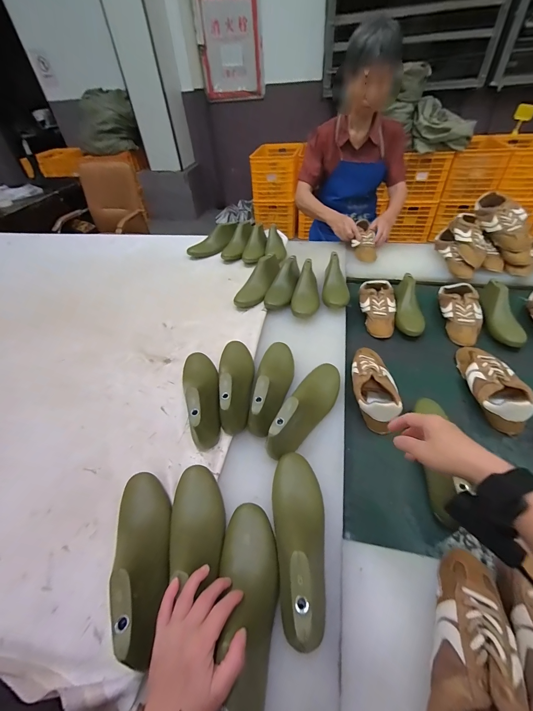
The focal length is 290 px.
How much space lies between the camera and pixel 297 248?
3.895 feet

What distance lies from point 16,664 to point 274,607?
0.360 meters

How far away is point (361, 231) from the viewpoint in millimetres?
1122

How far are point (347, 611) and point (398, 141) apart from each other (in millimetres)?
1528

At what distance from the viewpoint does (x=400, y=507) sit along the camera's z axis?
0.538 metres

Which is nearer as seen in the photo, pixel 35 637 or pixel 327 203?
pixel 35 637

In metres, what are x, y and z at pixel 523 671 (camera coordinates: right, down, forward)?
(0.288, 0.353, 0.329)

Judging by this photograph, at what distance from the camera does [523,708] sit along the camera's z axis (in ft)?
0.933

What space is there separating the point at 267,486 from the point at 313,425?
147 millimetres

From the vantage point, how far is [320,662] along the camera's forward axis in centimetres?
36.8

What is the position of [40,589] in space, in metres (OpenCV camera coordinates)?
(-0.340, 0.351, 0.442)

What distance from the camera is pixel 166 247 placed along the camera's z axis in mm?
1274

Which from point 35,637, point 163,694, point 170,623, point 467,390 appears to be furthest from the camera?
point 467,390

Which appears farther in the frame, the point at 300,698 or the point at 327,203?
the point at 327,203

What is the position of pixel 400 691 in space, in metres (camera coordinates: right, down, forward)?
(0.159, 0.398, 0.348)

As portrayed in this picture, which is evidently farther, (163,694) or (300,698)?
(300,698)

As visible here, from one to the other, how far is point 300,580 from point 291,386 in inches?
14.64

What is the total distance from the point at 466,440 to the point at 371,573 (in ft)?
0.861

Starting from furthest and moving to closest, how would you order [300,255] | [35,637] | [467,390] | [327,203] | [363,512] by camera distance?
[327,203] > [300,255] > [467,390] > [363,512] > [35,637]

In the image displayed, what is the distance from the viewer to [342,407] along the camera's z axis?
2.059 feet

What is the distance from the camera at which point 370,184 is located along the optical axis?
1.270 metres

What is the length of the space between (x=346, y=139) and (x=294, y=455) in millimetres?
1315

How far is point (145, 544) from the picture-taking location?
417mm
